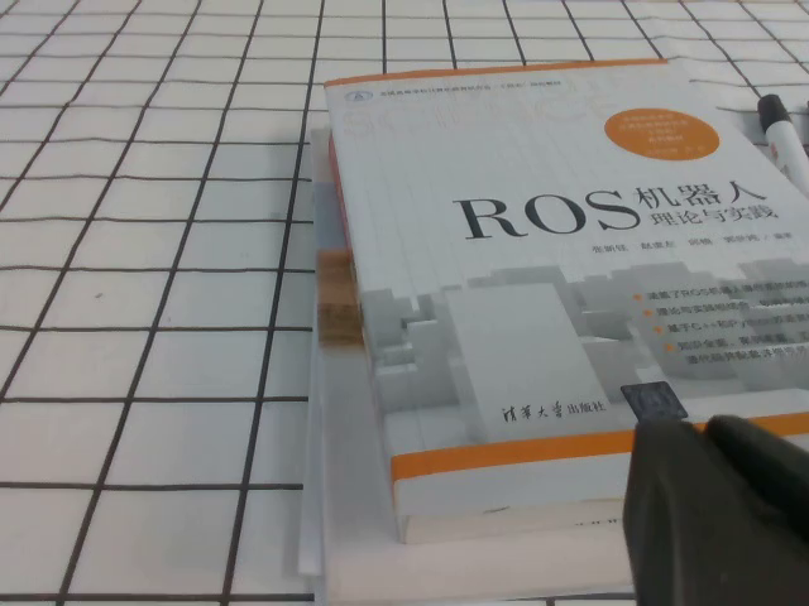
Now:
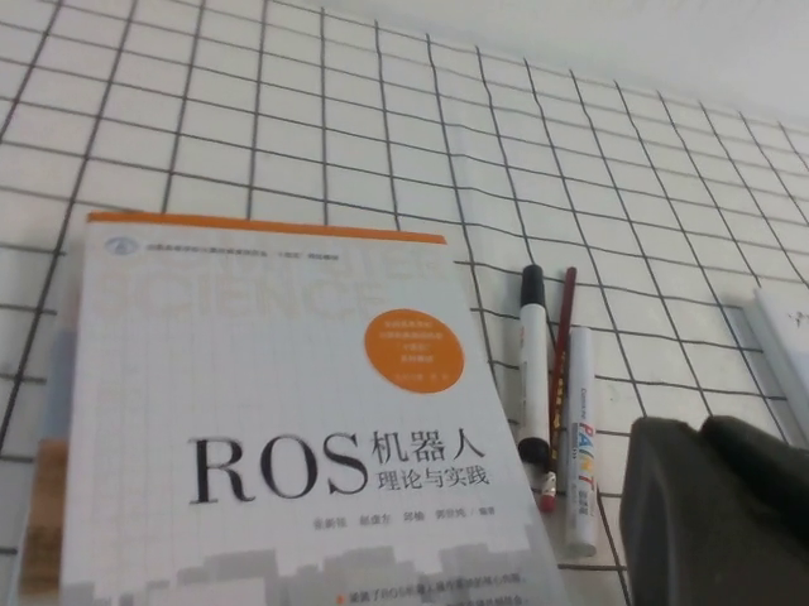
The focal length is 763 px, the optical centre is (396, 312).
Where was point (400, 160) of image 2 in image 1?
[599, 52]
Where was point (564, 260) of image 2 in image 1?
[801, 97]
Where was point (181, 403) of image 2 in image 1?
[438, 181]
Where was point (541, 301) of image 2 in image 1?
[787, 119]
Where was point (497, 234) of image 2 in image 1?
[719, 86]
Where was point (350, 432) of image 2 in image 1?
[611, 190]
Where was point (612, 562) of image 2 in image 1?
out of view
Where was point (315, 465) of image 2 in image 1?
[581, 212]
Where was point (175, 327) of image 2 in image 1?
[419, 137]
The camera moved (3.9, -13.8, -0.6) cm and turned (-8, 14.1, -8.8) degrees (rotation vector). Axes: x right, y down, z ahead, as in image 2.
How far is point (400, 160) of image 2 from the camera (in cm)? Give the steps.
In image 1: (599, 52)
Lens distortion: small
With the camera's turn undone = (599, 52) rotated by (8, -14.1, 8.8) degrees = (459, -39)
Parallax in y = -39 - 160 = -199 px
Pixels from centre = -39 - 312 = -351 px
Depth = (focal length × move down - pixels from centre × move ahead) / parallax = (763 × (-13.8) - (-351) × (-0.6)) / (-199) = (-10529.4 - 210.6) / (-199) = -10740 / (-199) = 54.0 cm
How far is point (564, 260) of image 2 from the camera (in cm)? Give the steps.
In image 1: (801, 97)
Lens distortion: small
With the camera's turn undone = (801, 97) rotated by (8, -14.1, 8.8) degrees = (630, 53)
Parallax in y = 53 - 260 = -207 px
Pixels from centre = 53 - 312 = -259 px
Depth = (focal length × move down - pixels from centre × move ahead) / parallax = (763 × (-13.8) - (-259) × (-0.6)) / (-207) = (-10529.4 - 155.4) / (-207) = -10684.8 / (-207) = 51.6 cm
